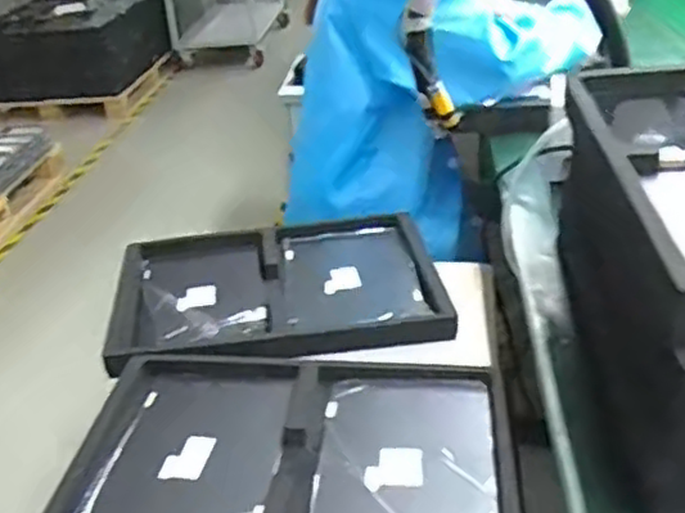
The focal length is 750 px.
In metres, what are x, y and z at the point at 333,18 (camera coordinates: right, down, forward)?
(-0.018, -0.401, 1.300)

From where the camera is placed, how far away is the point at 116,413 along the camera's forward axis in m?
0.768

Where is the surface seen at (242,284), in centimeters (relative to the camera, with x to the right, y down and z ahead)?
(-13.5, 3.8, 99.9)

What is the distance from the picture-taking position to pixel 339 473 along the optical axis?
2.320ft

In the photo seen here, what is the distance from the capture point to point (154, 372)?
2.718 feet

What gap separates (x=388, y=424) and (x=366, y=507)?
105 millimetres

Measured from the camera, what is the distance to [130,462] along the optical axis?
72.0 centimetres

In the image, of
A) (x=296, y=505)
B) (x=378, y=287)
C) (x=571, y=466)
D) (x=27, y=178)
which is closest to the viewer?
(x=571, y=466)

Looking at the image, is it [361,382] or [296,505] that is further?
[361,382]

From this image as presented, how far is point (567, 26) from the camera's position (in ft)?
4.060

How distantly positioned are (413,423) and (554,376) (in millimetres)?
162

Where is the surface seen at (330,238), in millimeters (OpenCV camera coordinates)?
(-19, -26, 1129)

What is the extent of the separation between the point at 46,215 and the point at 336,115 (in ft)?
5.152

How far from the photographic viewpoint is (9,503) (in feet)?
4.776

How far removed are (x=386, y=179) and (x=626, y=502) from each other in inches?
33.51

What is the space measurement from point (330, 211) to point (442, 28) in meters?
0.359

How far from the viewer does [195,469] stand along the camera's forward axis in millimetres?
720

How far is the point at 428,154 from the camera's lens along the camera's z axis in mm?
1325

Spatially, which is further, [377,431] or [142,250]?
[142,250]

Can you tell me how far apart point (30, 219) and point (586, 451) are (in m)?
2.303

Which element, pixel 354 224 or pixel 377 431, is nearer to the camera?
pixel 377 431

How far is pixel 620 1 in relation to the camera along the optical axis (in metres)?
1.489

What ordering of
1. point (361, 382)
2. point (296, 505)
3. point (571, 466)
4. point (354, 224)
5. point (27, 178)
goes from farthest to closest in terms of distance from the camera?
point (27, 178) > point (354, 224) > point (361, 382) > point (296, 505) > point (571, 466)
